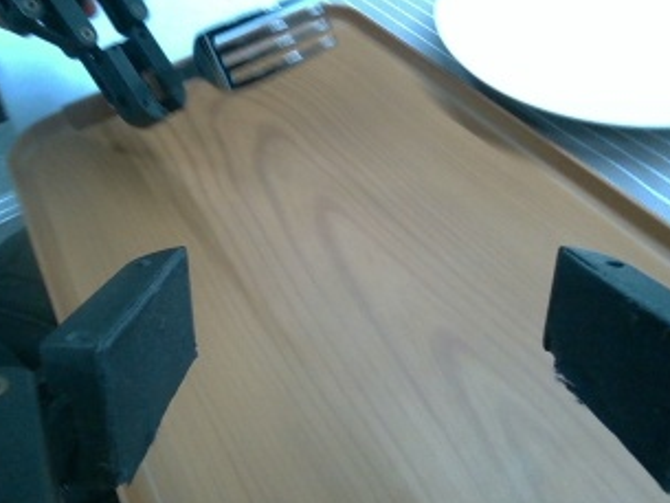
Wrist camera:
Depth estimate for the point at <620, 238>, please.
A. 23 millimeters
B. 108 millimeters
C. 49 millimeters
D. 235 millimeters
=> D
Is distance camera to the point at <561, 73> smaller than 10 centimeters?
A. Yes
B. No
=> B
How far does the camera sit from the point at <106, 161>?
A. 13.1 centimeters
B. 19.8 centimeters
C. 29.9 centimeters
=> C
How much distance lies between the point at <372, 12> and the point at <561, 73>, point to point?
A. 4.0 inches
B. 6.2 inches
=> B
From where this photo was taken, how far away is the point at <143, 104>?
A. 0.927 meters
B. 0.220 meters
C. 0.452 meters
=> B
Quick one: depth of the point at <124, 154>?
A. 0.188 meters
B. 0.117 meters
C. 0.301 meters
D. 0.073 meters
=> C
